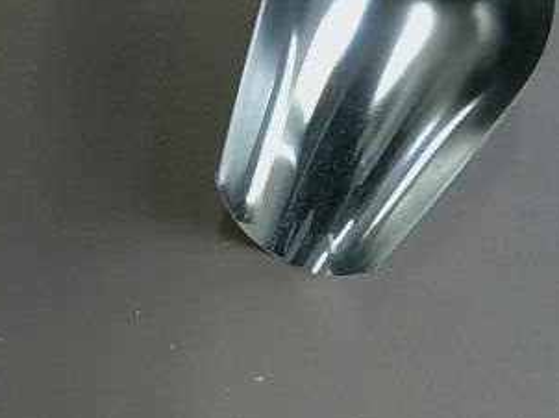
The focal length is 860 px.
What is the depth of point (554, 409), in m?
0.335
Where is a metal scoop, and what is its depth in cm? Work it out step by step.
Position in the image: (404, 26)
Edge pixels: (252, 39), (503, 108)
Size in pixels = sqrt((503 - 252)^2 + (108 - 39)^2) = 260 px
Actual size: about 9.2 cm
Distance from the camera = focal length * actual size / size in pixels = 860 * 9.2 / 260 = 30.4 cm
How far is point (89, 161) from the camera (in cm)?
33.1
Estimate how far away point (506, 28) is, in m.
0.299
